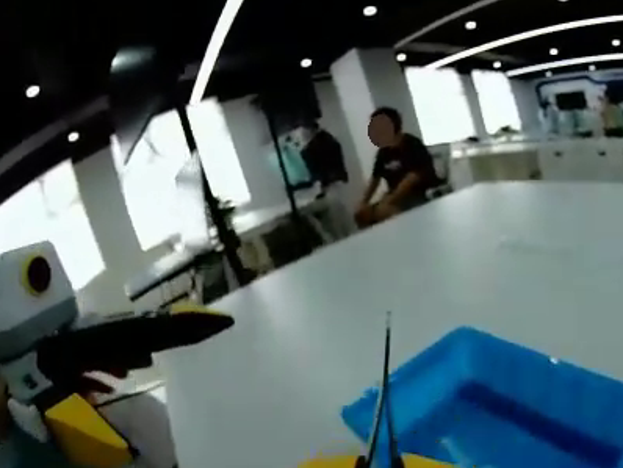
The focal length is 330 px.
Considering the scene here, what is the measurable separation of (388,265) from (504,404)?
0.40 m

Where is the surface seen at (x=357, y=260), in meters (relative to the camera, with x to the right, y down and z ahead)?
(0.094, 0.054, 0.671)

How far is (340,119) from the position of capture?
4433 mm

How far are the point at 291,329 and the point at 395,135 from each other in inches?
73.92

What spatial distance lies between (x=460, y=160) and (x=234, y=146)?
2.75m

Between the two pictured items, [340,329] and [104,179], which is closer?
[340,329]

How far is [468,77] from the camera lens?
4949 millimetres

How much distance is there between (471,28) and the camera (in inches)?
139.39

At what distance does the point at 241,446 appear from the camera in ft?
0.84

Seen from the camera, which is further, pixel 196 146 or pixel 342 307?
pixel 196 146

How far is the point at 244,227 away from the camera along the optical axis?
2.29 meters

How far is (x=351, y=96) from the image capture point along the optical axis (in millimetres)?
3779

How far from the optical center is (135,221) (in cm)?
377.4

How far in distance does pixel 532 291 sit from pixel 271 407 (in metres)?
0.33

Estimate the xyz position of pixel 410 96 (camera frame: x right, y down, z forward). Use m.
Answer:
(1.128, -1.743, 3.719)

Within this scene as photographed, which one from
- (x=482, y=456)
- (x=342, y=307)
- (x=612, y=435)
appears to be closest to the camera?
(x=612, y=435)

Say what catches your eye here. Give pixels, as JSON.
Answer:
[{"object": "tweezers", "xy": [387, 379]}]

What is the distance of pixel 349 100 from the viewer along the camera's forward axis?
382.9cm
